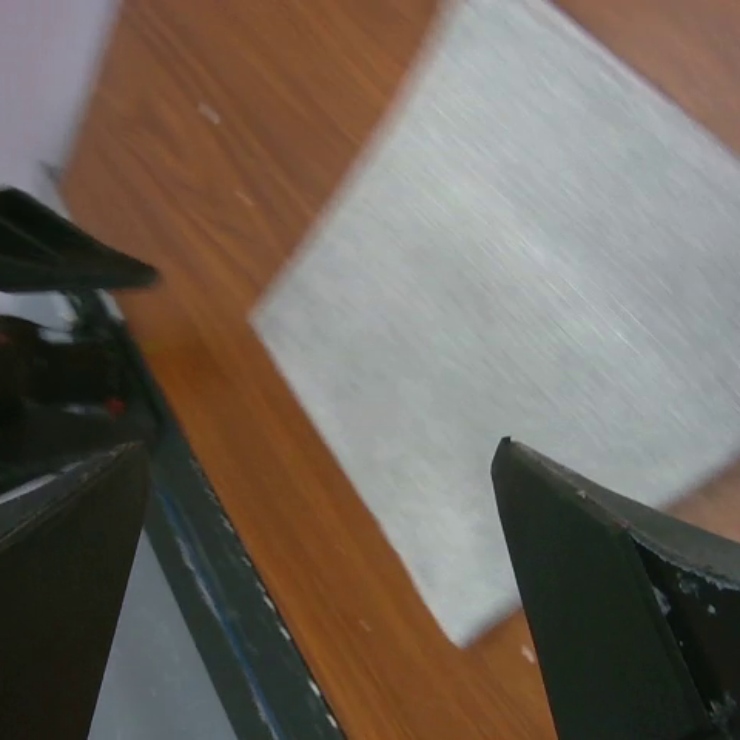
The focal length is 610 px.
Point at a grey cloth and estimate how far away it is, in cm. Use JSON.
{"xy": [544, 265], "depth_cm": 28.5}
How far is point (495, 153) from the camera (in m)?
0.300
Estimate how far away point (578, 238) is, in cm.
27.4
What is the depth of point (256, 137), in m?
0.430
